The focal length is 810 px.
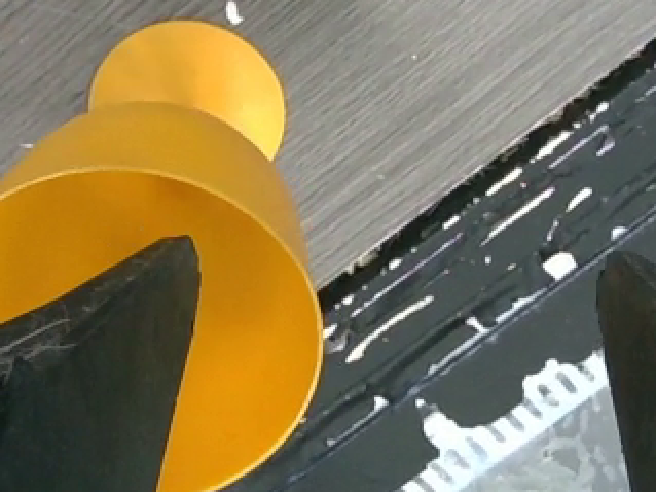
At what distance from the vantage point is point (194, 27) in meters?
0.30

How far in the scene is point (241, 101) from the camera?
1.034ft

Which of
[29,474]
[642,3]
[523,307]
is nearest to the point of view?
[29,474]

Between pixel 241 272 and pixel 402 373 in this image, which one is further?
pixel 402 373

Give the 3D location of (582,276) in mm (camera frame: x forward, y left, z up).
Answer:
(368, -119, -14)

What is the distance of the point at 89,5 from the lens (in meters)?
0.30

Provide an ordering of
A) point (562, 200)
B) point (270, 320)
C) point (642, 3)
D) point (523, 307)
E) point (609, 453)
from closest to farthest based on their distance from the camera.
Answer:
1. point (270, 320)
2. point (642, 3)
3. point (562, 200)
4. point (523, 307)
5. point (609, 453)

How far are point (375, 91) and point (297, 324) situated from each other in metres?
0.16

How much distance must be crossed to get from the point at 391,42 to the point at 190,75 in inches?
3.12

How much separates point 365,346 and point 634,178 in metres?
0.14

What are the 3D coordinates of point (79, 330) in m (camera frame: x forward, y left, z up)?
(0.104, 0.031, -0.010)

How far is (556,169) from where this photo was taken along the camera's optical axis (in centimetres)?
34.5

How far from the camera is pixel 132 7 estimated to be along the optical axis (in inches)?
11.85

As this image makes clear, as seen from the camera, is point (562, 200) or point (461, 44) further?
point (562, 200)

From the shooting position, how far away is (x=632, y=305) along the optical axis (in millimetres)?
124

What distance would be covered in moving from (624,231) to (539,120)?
71 millimetres

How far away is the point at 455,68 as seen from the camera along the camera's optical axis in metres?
0.32

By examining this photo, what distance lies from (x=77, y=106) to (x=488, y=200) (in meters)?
0.17

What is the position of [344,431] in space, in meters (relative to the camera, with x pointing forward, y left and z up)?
(0.397, -0.009, -0.088)

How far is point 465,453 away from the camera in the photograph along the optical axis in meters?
0.41

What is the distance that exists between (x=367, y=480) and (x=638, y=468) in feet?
0.98

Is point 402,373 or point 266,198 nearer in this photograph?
point 266,198

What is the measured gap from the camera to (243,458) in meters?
0.19
